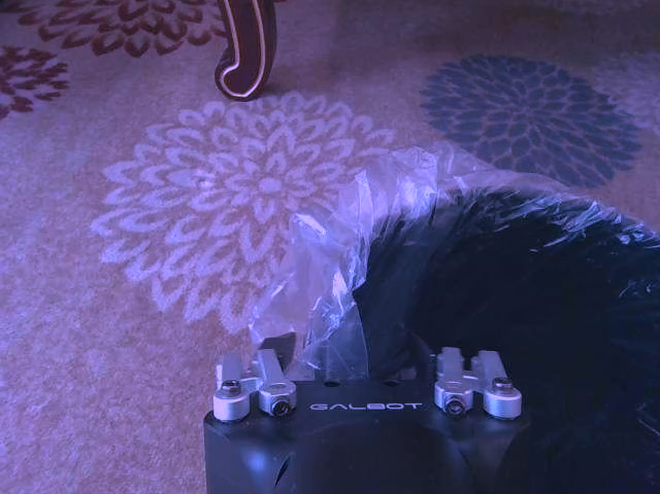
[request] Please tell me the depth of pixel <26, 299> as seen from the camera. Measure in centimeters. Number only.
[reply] 44.4
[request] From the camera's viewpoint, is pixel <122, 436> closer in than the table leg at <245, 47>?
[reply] yes
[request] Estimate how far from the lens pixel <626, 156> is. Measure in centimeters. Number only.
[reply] 65.6
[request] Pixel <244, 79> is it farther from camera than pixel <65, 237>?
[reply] yes
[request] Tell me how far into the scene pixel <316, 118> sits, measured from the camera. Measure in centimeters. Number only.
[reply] 66.2
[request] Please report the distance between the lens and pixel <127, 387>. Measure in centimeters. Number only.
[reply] 39.8
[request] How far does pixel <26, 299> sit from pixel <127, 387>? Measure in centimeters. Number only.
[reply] 16.4
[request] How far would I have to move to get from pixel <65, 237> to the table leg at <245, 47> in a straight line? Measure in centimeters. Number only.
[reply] 36.8
